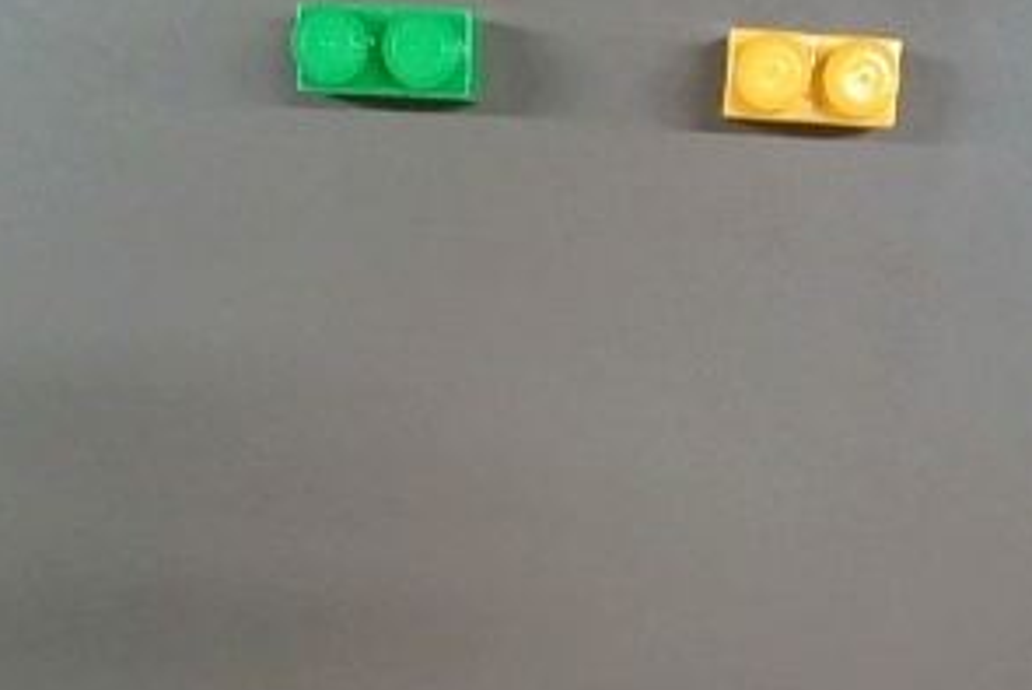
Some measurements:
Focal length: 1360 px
**Question:** Camera-to-green brick seen at 358,47 range? Round it. Use a full sentence.
**Answer:** In camera coordinates, the green brick seen at 358,47 has a depth of 18 in.

